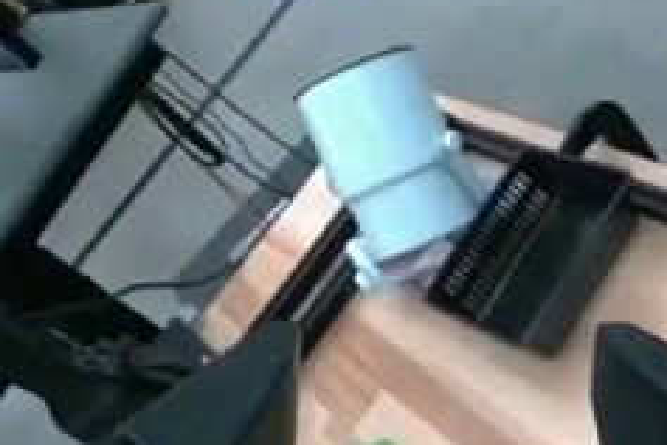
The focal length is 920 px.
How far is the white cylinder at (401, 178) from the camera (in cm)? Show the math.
Physical size ≈ 14.9 cm
Endpoints: (348, 68), (431, 241)
Apparent size = √((431 − 348)² + (241 − 68)²) = 192 px
Depth = focal length × physical size / apparent size = 920 × 14.9 / 192 = 71.4 cm
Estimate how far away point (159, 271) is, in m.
2.721
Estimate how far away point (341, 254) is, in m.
0.881
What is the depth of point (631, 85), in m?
1.995
